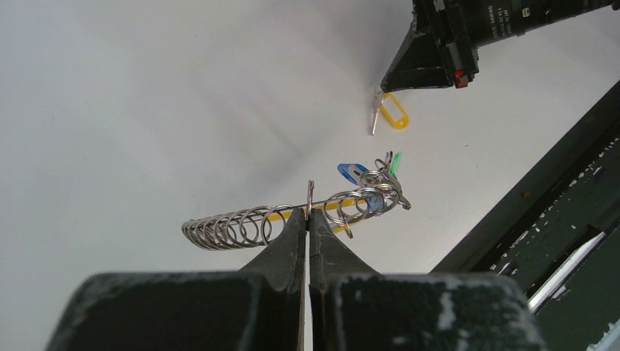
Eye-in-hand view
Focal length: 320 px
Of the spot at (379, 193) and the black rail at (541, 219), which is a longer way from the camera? The black rail at (541, 219) lies farther out.
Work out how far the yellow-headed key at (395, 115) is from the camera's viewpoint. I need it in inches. The yellow-headed key at (395, 115) sits about 14.8 inches away.
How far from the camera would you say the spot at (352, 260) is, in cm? Looks like 8.5 centimetres.
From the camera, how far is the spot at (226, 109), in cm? 38.9 centimetres or so.
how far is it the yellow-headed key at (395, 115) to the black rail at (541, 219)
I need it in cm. About 19.8 centimetres, straight-line.
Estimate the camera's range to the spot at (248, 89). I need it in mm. Maybe 393 millimetres.
